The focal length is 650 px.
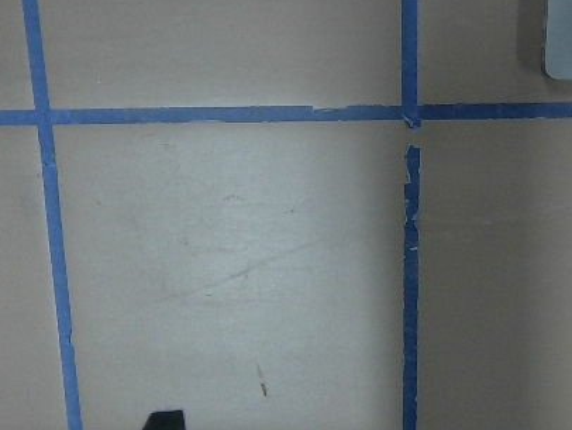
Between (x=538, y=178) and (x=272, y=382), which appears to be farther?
(x=272, y=382)

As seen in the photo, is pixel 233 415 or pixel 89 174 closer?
pixel 89 174

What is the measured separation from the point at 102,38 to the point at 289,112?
129mm

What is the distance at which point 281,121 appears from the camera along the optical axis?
425mm

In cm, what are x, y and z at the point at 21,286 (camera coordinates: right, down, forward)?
(-18.4, 5.0, 47.4)

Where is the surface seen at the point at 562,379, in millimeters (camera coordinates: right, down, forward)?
(192, 115, 447)

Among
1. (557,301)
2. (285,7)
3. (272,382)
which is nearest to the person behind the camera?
(285,7)

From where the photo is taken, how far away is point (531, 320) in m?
0.439

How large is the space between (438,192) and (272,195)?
0.110 metres

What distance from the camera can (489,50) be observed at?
39.9 cm

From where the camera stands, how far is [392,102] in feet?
1.356

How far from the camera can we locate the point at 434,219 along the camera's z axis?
429 mm

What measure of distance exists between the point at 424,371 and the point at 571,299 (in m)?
0.111

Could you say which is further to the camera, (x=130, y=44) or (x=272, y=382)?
(x=272, y=382)

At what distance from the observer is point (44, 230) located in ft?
1.513

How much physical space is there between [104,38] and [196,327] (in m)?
0.204

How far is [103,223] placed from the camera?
455mm

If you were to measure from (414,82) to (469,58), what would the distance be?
37 mm

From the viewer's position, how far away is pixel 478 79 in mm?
404

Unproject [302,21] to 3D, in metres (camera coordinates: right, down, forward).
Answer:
(0.010, -0.122, 0.408)

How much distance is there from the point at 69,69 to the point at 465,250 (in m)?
0.286

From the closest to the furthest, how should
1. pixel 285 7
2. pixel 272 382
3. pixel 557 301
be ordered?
pixel 285 7, pixel 557 301, pixel 272 382

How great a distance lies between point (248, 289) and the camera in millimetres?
456
